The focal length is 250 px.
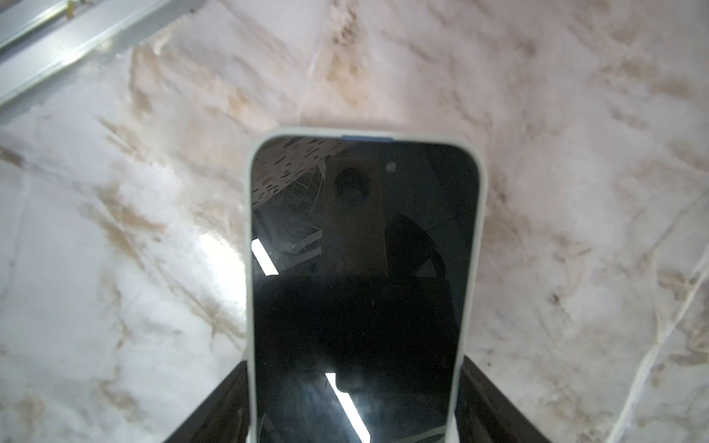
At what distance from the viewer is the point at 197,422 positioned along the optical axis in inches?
2.55

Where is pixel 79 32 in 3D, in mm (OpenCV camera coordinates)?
(-81, -56, 75)

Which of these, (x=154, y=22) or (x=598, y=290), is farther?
(x=598, y=290)

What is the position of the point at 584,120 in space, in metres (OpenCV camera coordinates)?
(0.084, -0.038, 0.090)

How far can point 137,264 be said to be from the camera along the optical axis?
87 mm

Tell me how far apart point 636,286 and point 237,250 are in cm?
16.1

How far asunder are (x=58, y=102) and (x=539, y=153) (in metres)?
0.160

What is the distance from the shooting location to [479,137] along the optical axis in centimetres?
8.8

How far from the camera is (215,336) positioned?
0.094 metres

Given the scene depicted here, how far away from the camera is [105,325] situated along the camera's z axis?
0.090 meters

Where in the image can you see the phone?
(360, 287)

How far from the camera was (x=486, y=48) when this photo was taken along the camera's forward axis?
8.3 centimetres

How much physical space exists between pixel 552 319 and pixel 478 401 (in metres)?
0.058

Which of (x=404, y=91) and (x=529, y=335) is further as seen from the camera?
(x=529, y=335)

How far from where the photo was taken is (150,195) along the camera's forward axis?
0.083 m

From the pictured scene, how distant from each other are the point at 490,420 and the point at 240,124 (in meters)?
0.110

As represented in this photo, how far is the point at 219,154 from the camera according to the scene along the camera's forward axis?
3.24 inches

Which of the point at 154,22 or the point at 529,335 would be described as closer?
the point at 154,22
